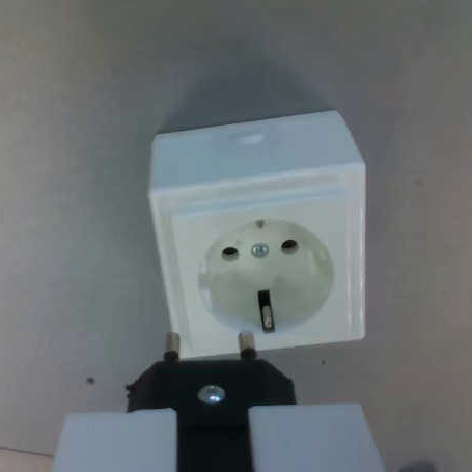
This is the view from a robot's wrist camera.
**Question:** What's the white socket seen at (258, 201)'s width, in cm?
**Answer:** about 5.9 cm

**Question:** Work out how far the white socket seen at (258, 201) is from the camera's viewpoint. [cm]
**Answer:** about 17.6 cm

